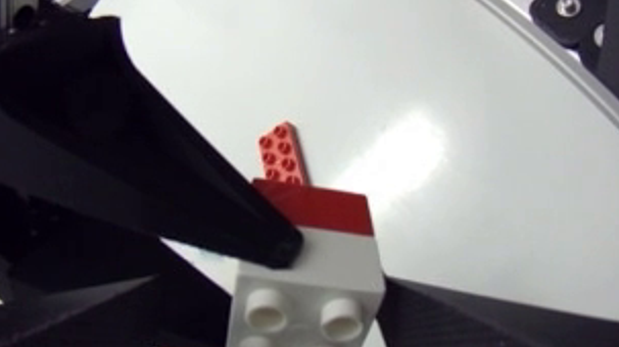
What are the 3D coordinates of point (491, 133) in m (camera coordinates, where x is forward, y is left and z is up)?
(0.265, -0.110, 0.023)

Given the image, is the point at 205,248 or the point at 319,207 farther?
the point at 319,207

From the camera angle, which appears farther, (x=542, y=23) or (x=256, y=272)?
(x=542, y=23)

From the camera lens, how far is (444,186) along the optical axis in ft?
0.901

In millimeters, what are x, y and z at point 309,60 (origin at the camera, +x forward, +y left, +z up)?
(387, -1, 96)

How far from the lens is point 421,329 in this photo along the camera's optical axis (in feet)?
0.313

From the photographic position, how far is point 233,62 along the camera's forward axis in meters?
0.457

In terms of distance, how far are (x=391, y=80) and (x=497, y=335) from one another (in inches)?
10.80

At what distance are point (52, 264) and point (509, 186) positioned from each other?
230mm

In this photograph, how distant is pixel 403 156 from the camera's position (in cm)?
30.0

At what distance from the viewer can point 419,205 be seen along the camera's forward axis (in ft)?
0.923

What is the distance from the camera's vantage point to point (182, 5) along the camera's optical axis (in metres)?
0.584

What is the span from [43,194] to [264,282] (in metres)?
0.053

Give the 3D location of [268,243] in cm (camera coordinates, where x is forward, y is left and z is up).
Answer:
(9.4, 0.8, -1.4)

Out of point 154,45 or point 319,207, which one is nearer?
point 319,207

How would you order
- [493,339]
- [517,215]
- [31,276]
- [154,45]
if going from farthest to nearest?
[154,45] → [517,215] → [31,276] → [493,339]

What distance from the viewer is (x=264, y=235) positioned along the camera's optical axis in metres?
0.094

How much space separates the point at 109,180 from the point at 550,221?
0.222 meters

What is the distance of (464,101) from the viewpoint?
283mm

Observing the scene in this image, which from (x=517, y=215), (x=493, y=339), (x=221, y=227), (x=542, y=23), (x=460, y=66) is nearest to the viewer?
(x=493, y=339)

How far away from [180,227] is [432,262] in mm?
201

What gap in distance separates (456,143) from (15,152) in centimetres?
24.7

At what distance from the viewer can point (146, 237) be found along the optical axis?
14.3 centimetres
